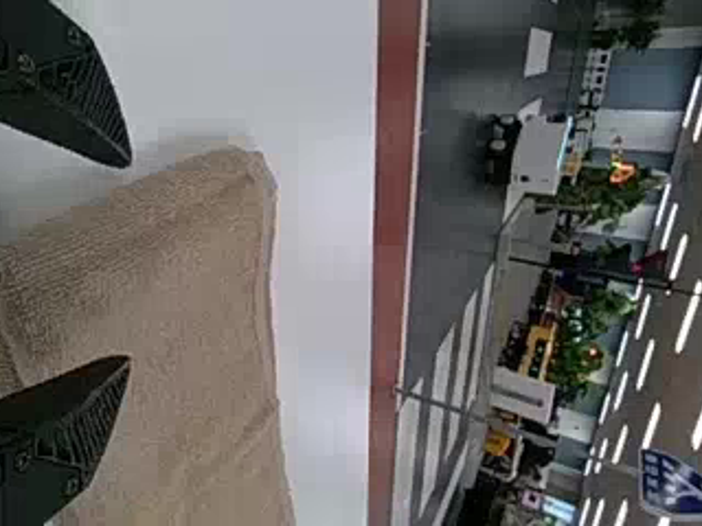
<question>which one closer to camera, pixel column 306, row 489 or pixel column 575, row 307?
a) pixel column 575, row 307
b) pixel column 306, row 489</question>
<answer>b) pixel column 306, row 489</answer>
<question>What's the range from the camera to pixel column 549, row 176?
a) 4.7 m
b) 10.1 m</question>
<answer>a) 4.7 m</answer>
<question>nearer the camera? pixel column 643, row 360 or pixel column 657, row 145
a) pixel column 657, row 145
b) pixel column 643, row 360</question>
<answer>b) pixel column 643, row 360</answer>
